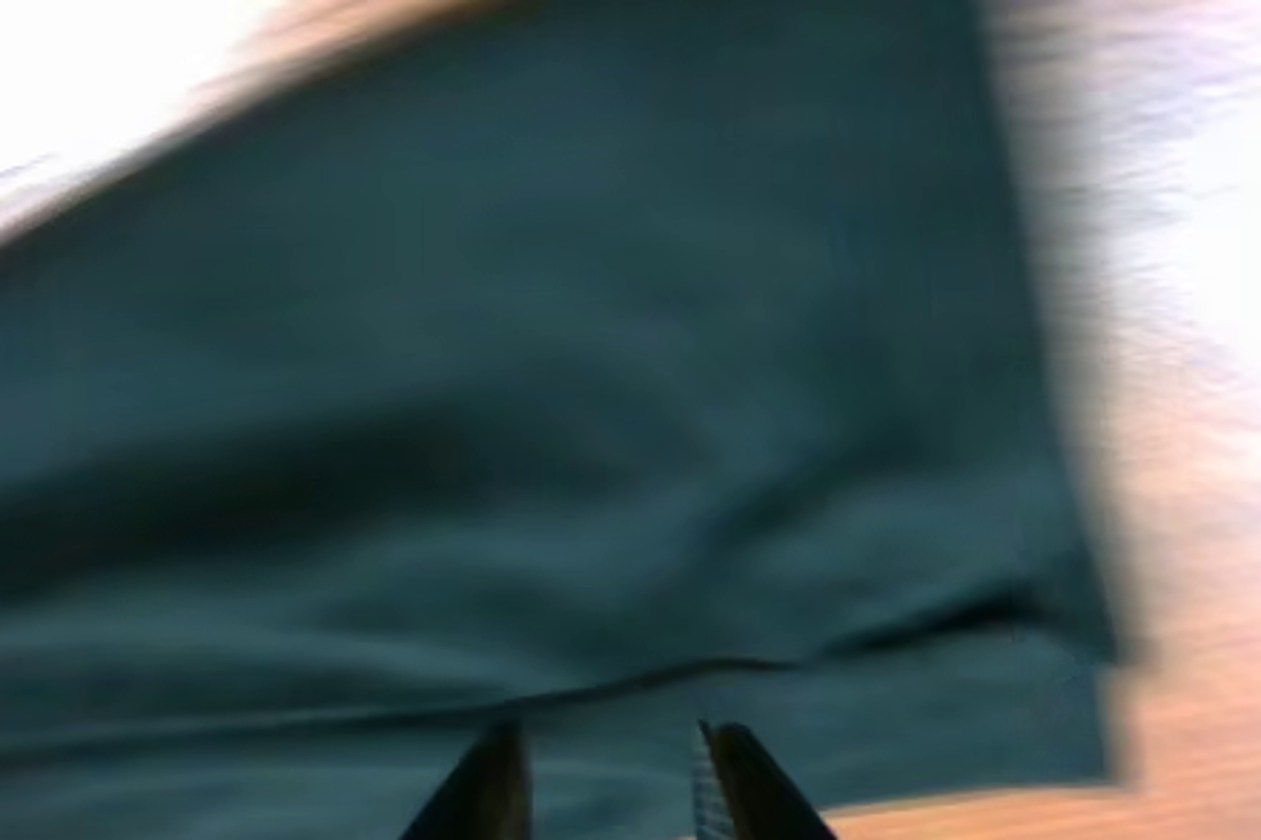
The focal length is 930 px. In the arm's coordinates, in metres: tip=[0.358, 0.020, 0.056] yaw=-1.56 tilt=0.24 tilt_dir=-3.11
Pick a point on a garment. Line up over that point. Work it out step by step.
Garment: pixel (491, 408)
Where the gripper would land: (634, 392)
Gap right in the image ≈ -0.023 m
Gap up in the image ≈ -0.002 m
Image right, in the arm's axes = (cos(yaw), sin(yaw)) = (cos(-1.56), sin(-1.56)) = (0.011, -1.000)
Image up, in the arm's axes = (-sin(yaw), cos(yaw)) = (1.000, 0.011)
Move = gap right × image right + gap up × image up = -0.023 × (0.011, -1.000) + (-0.002) × (1.000, 0.011) = (-0.002, 0.023) m
New position = tip + move = (0.358, 0.020) + (-0.002, 0.023) = (0.356, 0.043) m
Length of the move = √((-0.002)² + 0.023²) = 0.023 m
Lined up before moving (within 0.02 m)? 0.023 ≥ 0.02, so no
